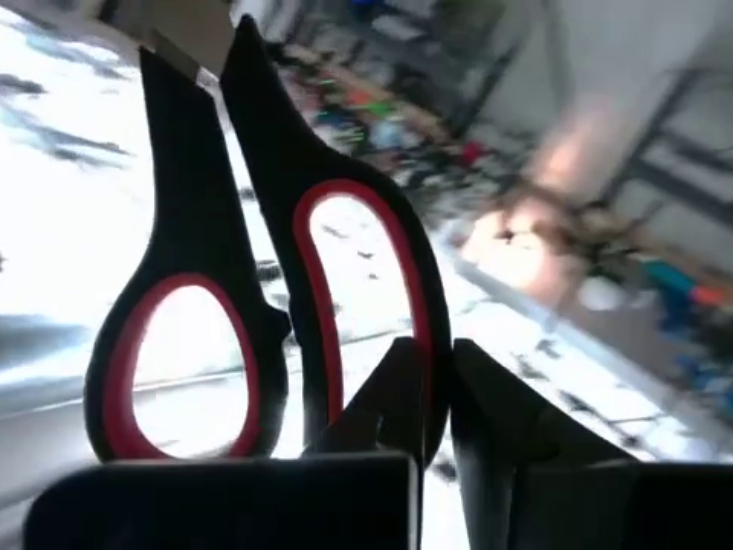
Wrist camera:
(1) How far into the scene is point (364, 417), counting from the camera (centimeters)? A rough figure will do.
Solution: 7
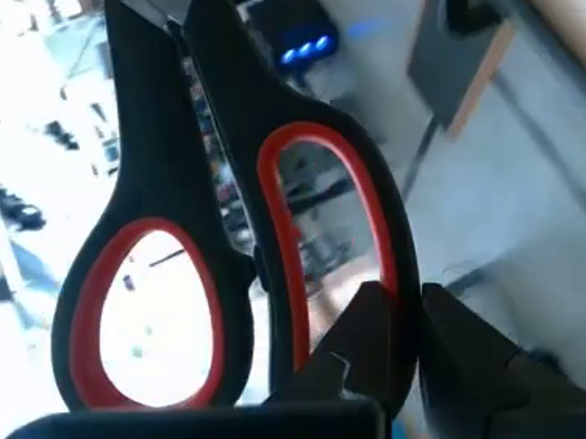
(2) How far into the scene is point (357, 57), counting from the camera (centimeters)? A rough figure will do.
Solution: 306
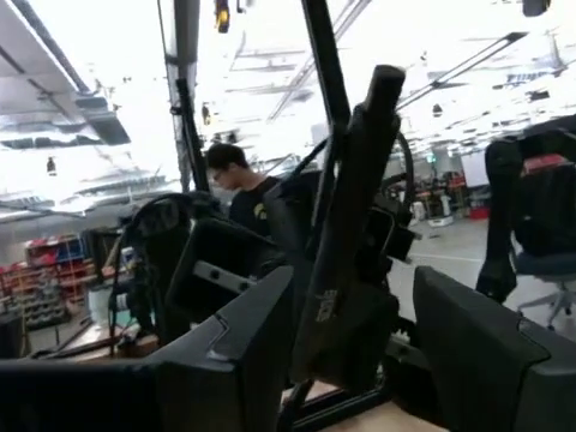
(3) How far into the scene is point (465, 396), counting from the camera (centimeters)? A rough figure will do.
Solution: 7
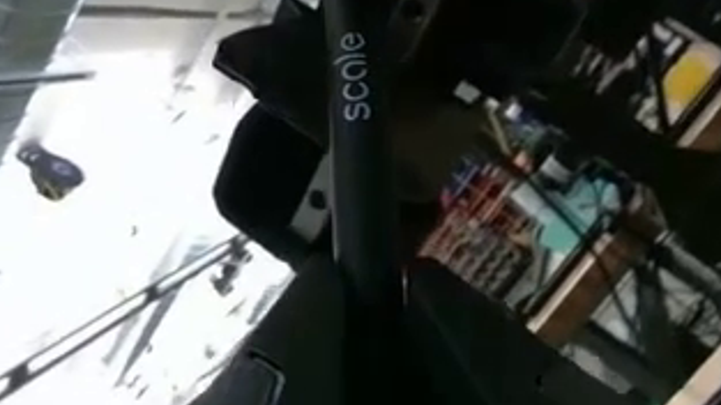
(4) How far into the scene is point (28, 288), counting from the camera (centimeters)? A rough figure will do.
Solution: 384
